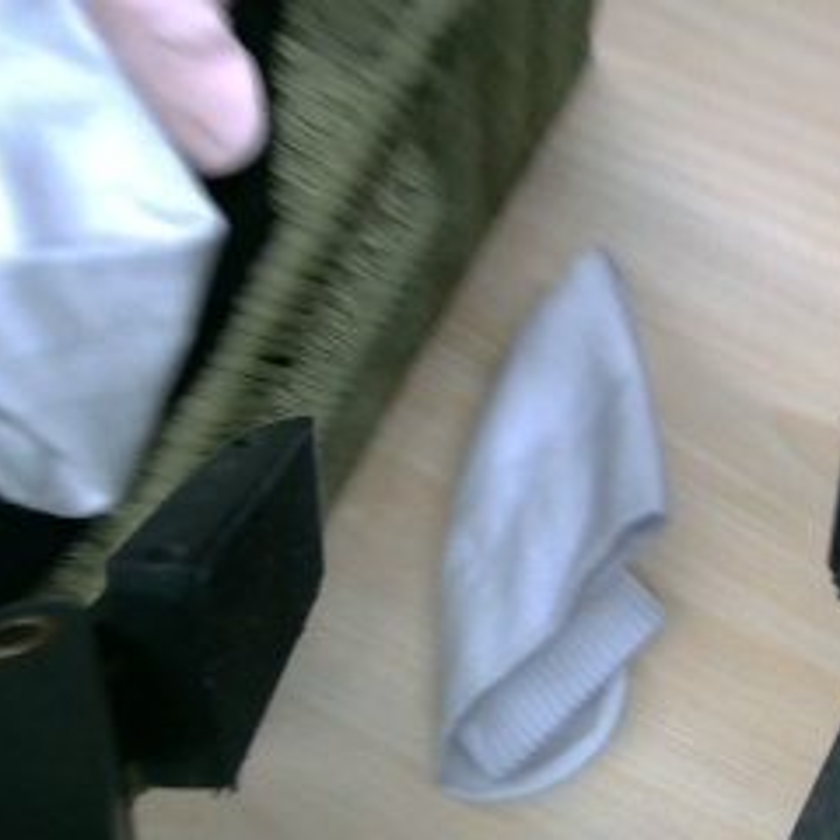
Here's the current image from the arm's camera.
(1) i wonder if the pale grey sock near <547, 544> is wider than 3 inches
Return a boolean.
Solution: False
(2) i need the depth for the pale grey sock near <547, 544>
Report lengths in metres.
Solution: It's roughly 0.240 metres from the lens.
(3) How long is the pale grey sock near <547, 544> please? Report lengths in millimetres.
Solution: I'd put the pale grey sock near <547, 544> at 158 millimetres.
